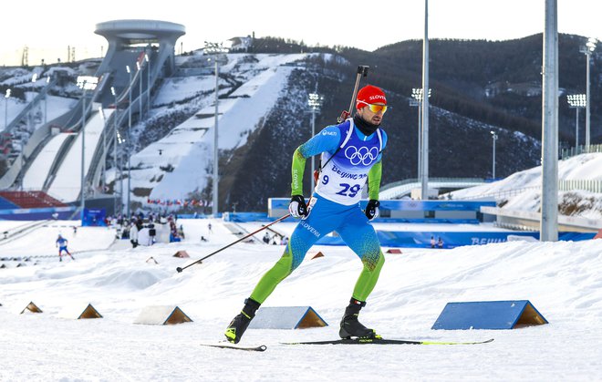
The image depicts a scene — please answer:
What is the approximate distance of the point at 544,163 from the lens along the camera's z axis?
1686cm

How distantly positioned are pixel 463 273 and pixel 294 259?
5244mm

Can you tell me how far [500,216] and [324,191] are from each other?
132 ft

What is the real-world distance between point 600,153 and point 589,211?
16.1 meters

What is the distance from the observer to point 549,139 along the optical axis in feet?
55.9

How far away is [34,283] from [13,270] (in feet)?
12.6

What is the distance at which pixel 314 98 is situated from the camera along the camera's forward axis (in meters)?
69.6

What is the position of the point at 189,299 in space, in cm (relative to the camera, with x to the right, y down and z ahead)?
(-193, 187, 1396)

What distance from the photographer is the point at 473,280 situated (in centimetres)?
1091

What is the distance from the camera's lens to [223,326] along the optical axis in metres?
9.70

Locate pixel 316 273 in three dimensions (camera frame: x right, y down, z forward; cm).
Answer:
(28, 145, 1428)

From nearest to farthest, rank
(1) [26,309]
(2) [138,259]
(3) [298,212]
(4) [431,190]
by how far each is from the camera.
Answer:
(3) [298,212] < (1) [26,309] < (2) [138,259] < (4) [431,190]

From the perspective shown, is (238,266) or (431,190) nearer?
(238,266)

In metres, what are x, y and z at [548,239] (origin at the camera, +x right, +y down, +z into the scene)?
(5.13, 1.00, 16.78)

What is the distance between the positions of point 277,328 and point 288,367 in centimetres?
353

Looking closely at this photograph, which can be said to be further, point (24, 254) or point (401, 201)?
point (401, 201)

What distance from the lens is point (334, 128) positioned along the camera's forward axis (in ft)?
21.9

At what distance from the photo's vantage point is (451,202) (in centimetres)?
4753

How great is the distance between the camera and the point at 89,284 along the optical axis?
17109 mm

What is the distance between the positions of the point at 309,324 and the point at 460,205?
4047 cm

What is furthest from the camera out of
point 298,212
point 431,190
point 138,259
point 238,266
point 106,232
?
point 431,190

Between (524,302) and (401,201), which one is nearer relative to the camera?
(524,302)

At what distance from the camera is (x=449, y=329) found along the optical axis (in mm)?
7547
